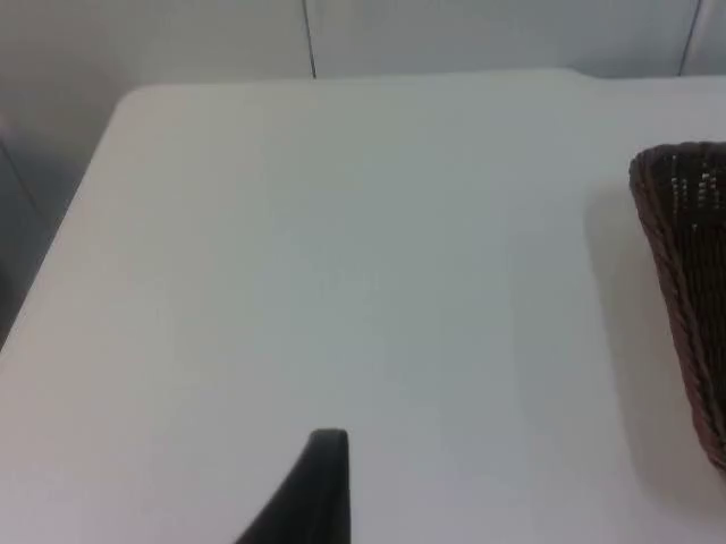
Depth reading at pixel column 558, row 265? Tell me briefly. Close to 49.6cm.
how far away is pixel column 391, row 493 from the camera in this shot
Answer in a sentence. I'd estimate 36.8cm.
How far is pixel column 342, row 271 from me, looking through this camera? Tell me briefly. 49.4cm.
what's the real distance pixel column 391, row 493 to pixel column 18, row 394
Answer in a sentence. It's about 23.5cm.
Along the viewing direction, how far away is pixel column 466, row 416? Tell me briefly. Somewhere near 39.8cm.
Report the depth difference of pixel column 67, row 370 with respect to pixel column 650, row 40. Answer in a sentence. Depth difference is -23.8cm.
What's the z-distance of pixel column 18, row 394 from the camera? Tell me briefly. Estimated at 42.5cm.
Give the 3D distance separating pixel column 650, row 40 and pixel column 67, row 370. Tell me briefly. About 59.1cm apart.
